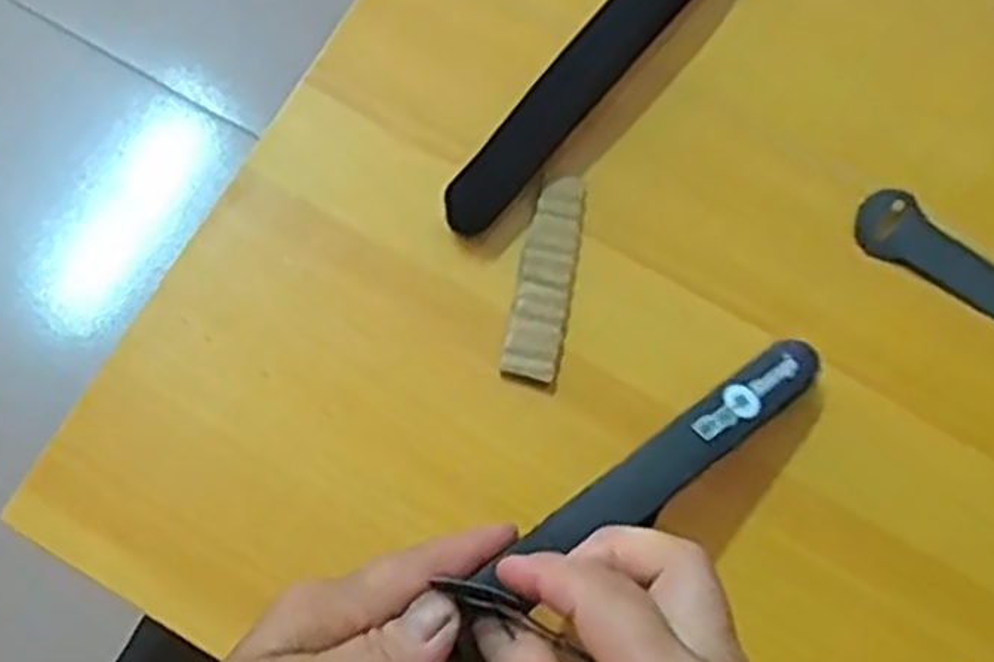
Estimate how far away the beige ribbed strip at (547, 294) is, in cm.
39.0
